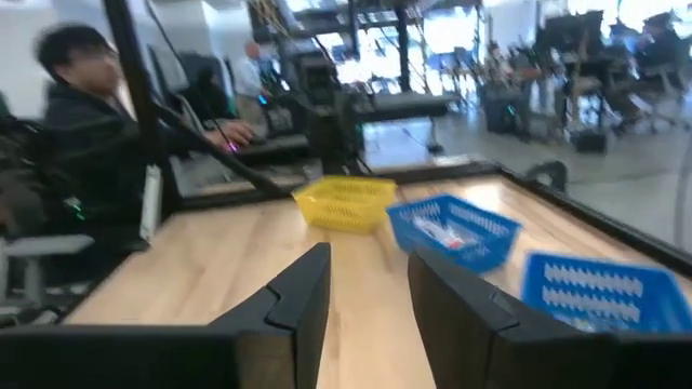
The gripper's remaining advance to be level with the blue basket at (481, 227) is 33.9cm.
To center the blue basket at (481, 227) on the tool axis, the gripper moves 17.8cm to the right and 15.2cm down.
